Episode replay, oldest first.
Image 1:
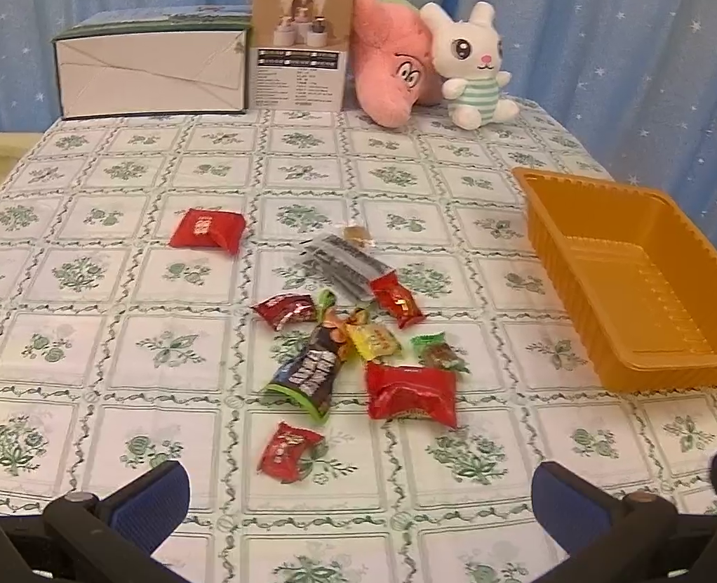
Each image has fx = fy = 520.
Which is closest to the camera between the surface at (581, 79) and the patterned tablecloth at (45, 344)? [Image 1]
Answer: the patterned tablecloth at (45, 344)
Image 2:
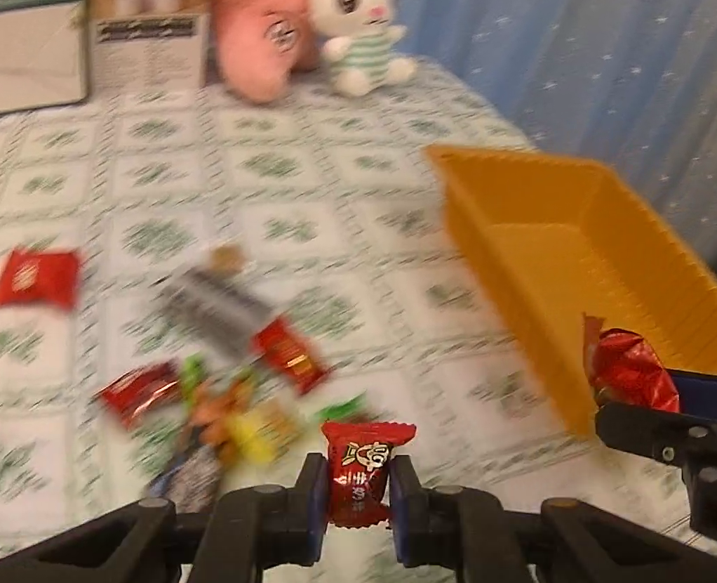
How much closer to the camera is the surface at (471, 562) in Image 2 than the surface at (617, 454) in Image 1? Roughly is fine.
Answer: 0.26 metres
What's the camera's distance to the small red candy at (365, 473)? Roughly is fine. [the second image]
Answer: 0.14 metres
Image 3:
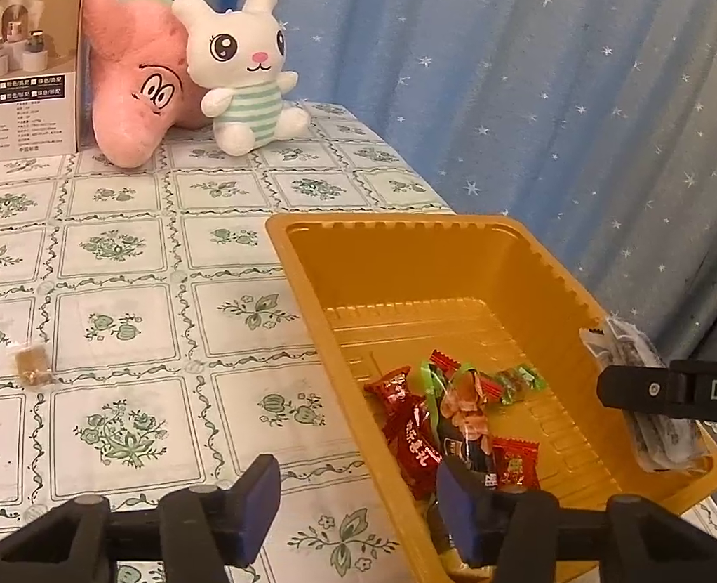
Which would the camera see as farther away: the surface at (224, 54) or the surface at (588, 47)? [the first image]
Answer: the surface at (588, 47)
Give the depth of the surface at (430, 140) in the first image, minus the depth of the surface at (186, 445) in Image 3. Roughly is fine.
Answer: 0.42 metres
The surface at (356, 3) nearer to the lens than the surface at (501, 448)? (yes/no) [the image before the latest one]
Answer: no
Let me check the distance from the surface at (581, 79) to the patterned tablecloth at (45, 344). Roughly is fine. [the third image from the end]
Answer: 1.00 metres
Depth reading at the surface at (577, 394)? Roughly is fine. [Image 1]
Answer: 0.37 metres
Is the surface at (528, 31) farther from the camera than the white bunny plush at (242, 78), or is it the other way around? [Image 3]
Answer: the surface at (528, 31)
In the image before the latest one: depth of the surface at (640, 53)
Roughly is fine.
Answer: 0.85 metres
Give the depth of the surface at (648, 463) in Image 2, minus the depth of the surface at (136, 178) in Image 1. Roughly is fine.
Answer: -0.22 metres
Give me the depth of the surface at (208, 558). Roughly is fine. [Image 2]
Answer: 0.07 metres
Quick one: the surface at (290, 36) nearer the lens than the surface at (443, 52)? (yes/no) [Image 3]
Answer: yes
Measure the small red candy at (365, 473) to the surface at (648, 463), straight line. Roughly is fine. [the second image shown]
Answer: 0.27 metres
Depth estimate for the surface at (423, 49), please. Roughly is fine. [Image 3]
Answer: 0.78 metres
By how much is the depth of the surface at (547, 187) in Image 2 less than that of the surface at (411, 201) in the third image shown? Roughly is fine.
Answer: 0.08 metres
